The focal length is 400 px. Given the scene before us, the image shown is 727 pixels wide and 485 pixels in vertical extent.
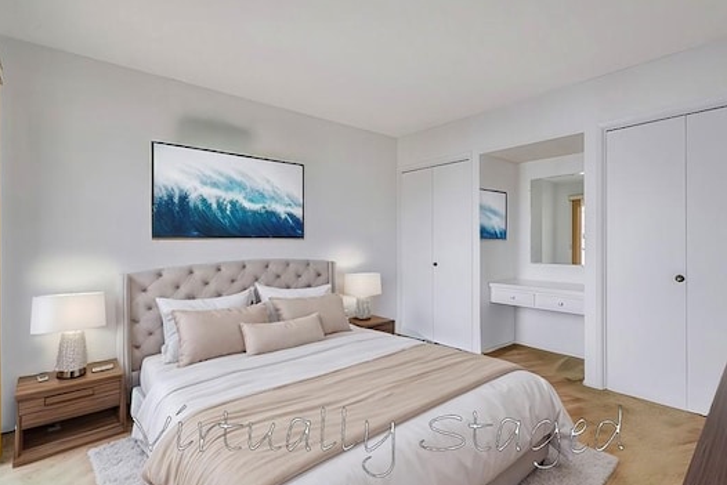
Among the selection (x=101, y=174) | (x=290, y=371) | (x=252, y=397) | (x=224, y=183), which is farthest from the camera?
(x=224, y=183)

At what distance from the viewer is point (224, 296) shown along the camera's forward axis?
322 centimetres

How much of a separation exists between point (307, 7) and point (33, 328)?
8.03 feet

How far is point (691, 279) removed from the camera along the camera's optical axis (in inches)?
109

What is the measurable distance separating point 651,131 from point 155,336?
399 centimetres

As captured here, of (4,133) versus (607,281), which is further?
(607,281)

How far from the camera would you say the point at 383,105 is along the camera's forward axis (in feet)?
12.5

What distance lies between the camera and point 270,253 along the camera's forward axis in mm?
3734

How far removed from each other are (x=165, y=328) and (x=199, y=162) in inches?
53.8

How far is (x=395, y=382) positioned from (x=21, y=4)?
114 inches

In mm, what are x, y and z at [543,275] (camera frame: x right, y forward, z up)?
(2000, 4343, -366)

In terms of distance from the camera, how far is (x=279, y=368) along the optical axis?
2.33 metres

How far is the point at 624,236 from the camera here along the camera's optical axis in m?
3.10

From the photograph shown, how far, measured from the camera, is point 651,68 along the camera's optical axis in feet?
9.45

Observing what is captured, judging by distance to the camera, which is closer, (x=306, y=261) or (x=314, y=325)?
(x=314, y=325)

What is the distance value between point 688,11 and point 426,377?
2.59m

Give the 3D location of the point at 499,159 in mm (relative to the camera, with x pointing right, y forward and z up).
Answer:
(1497, 4299, 910)

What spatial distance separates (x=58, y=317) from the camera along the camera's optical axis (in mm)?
2427

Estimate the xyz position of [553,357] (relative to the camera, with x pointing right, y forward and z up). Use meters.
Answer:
(1.99, 4.11, -1.20)

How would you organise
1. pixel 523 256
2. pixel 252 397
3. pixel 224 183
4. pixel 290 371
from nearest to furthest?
pixel 252 397 → pixel 290 371 → pixel 224 183 → pixel 523 256

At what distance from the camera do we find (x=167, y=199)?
315cm

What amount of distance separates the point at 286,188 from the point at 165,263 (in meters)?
1.26
